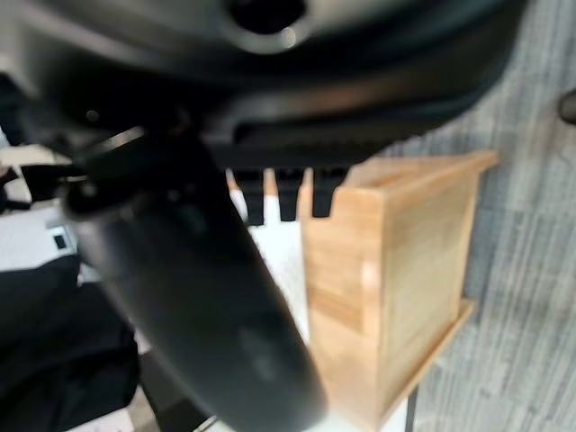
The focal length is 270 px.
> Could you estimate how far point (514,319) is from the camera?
66.4 cm
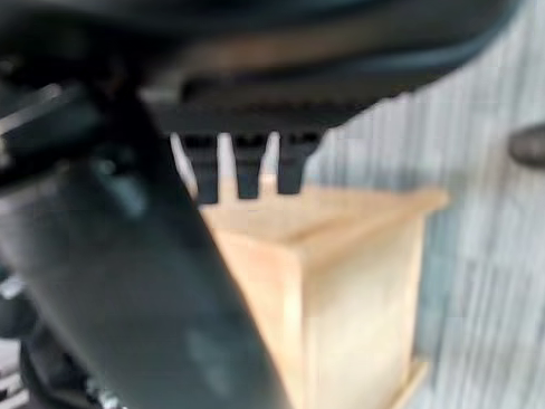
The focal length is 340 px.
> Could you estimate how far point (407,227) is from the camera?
53.0 cm
